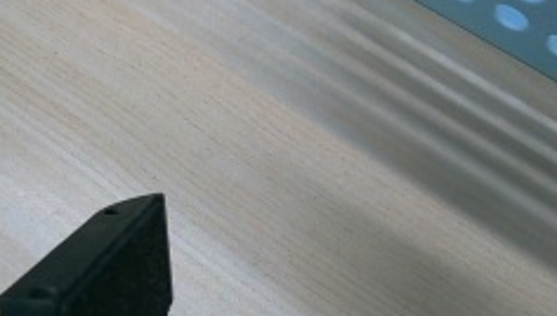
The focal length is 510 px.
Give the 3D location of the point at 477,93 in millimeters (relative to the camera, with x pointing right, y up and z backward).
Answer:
(58, 19, -144)

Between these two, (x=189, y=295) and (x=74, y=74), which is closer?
(x=189, y=295)

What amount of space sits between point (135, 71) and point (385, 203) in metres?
0.09

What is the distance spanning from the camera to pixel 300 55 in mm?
158

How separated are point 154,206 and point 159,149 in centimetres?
7.2

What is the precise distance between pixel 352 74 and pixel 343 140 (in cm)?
2.0

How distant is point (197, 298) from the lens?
151 mm

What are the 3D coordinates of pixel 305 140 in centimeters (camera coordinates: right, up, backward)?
(0.8, 0.5, -15.2)

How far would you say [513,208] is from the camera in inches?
5.38

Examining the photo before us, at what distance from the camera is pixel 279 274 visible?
0.15 meters

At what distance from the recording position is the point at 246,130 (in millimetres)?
157

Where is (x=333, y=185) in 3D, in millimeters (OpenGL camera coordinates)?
(16, -8, -148)

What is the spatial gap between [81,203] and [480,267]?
4.74 inches

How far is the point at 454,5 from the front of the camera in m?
0.14

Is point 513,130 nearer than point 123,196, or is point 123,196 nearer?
point 513,130

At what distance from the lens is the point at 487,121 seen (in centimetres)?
14.2

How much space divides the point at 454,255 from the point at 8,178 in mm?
140

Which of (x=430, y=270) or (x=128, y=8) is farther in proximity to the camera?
(x=128, y=8)

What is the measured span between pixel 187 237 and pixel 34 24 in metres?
0.09

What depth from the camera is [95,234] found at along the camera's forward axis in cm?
8.0

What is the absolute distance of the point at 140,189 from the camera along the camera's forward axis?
160mm
